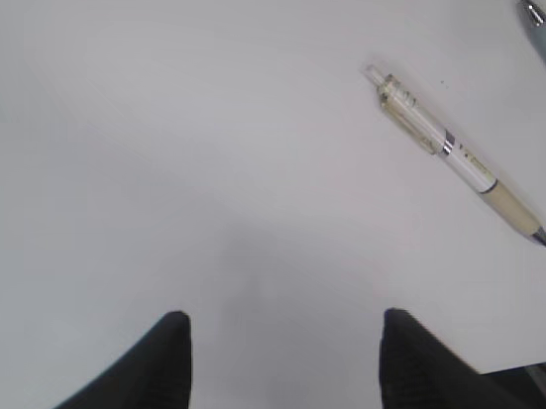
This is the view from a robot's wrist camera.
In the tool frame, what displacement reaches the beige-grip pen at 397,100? Right 6.0 centimetres, then up 3.7 centimetres, then forward 16.4 centimetres
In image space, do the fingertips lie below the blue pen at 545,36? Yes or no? Yes
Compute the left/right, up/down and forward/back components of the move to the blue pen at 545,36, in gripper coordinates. Right 14.2 centimetres, then up 6.9 centimetres, then forward 18.5 centimetres
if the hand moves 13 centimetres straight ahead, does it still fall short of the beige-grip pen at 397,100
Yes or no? Yes
